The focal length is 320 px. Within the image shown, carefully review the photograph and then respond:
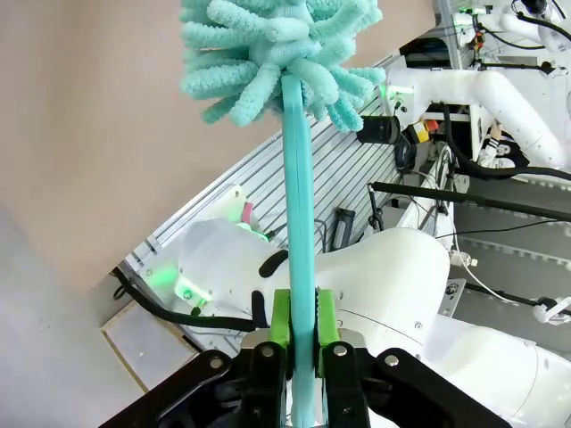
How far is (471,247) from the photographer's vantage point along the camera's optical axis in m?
3.054

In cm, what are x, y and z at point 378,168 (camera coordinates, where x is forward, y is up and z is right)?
(101.6, 19.9, 28.3)

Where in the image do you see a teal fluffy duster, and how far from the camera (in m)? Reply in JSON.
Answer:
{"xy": [277, 53], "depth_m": 0.109}

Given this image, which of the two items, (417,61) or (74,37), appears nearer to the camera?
(74,37)

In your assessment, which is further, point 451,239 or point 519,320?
point 519,320

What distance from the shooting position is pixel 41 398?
3.132 ft

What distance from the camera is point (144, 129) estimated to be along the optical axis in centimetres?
31.4

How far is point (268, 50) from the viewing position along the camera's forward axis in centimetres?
10.9

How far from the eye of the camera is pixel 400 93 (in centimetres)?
90.7

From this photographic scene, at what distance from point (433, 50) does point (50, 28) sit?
8.353ft

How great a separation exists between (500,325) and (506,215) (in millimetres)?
1374

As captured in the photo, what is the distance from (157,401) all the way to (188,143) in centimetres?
32.6

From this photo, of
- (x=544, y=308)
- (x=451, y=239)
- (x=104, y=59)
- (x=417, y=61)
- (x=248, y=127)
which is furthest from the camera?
(x=417, y=61)

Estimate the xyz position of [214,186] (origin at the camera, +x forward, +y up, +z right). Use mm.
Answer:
(571, 77, -141)

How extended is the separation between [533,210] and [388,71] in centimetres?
63.6

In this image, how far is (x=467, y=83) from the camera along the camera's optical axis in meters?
0.779

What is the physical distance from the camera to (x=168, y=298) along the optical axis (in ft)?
1.735

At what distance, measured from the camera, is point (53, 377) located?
1.006 meters
